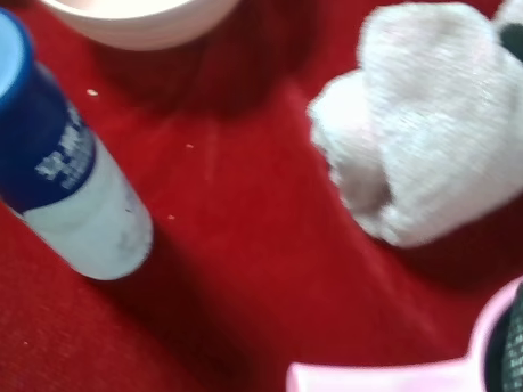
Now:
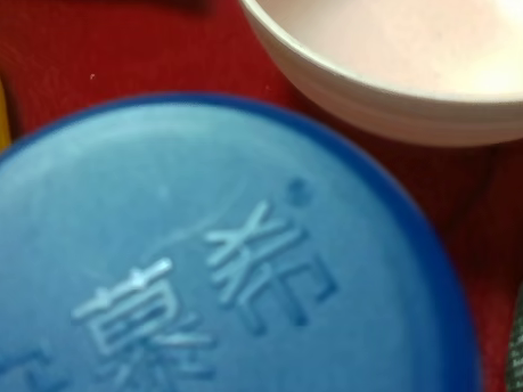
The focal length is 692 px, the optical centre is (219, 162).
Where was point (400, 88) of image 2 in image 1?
[110, 16]
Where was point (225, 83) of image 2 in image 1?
[48, 44]
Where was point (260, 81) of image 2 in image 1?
[69, 38]
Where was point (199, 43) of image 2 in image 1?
[29, 24]
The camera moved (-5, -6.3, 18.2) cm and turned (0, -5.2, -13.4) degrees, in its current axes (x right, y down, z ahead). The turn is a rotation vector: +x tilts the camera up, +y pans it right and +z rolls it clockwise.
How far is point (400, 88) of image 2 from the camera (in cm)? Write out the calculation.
In image 1: (110, 16)
Lens distortion: small
Corrected for the turn = (110, 16) rotated by (0, 5.2, 13.4) degrees = (209, 3)
Parallax in x = 209 - 400 = -191 px
Pixels from centre = 209 - 219 = -10 px
Depth = (focal length · move right - pixels from centre · move ahead) / parallax = (692 · (-5) - (-10) · 18.2) / (-191) = (-3460 - (-182)) / (-191) = -3278 / (-191) = 17.2 cm
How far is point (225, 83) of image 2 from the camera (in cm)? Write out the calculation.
In image 1: (48, 44)
Lens distortion: small
Corrected for the turn = (48, 44) rotated by (0, 5.2, 13.4) degrees = (144, 17)
Parallax in x = 144 - 225 = -81 px
Pixels from centre = 144 - 219 = -75 px
Depth = (focal length · move right - pixels from centre · move ahead) / parallax = (692 · (-5) - (-75) · 18.2) / (-81) = (-3460 - (-1365)) / (-81) = -2095 / (-81) = 25.9 cm
